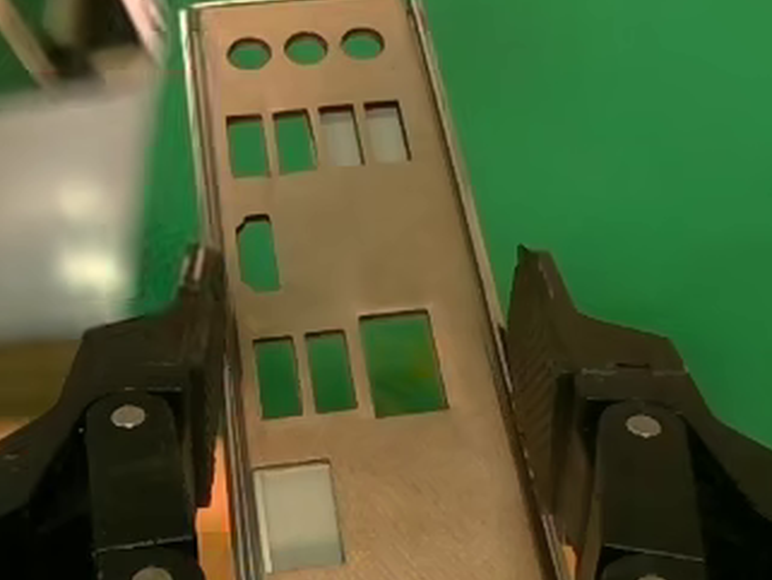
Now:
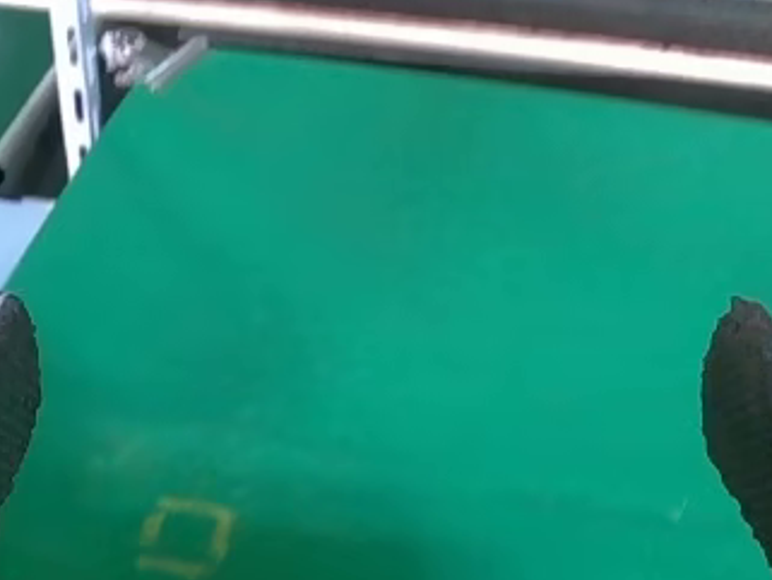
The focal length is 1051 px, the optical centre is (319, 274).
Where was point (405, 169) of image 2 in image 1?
out of view
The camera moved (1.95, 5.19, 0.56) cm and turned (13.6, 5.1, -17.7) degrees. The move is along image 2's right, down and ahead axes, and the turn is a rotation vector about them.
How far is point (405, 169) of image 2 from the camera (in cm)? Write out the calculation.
In image 1: out of view, so can't triangulate
Depth by eye ≈ 68.6 cm
